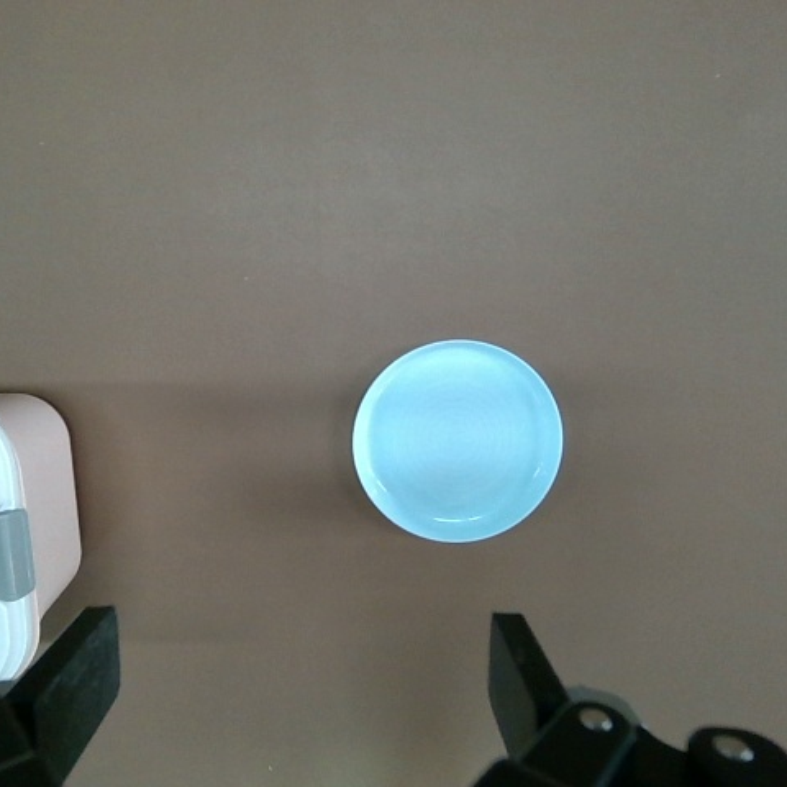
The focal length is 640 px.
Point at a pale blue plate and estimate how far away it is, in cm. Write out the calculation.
Pixel: (458, 425)
Opposite edges: (384, 514), (530, 368)
Size in the image = √((530 − 384)² + (514 − 368)²) = 206 px
True size ≈ 18.5 cm
Depth = focal length × true size ÷ size in the image = 640 × 18.5 ÷ 206 = 57.5 cm
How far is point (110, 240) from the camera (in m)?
0.56
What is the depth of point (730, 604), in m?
0.59
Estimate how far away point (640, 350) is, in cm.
55.6
